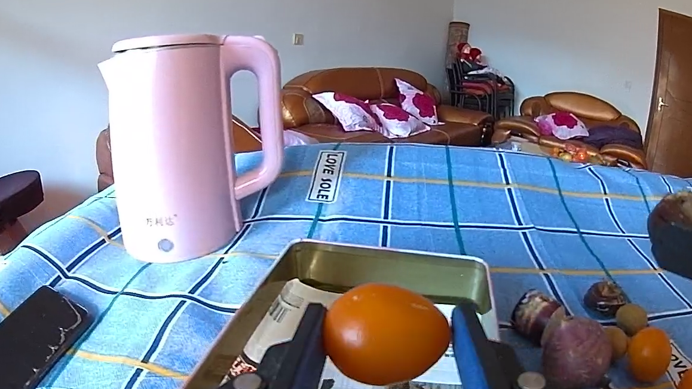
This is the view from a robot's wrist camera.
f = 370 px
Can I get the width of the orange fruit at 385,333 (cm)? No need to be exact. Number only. 4
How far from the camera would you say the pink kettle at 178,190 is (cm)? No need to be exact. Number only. 30
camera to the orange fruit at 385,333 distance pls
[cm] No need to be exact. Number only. 10
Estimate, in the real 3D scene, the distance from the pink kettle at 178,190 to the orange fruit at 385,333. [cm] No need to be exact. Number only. 28
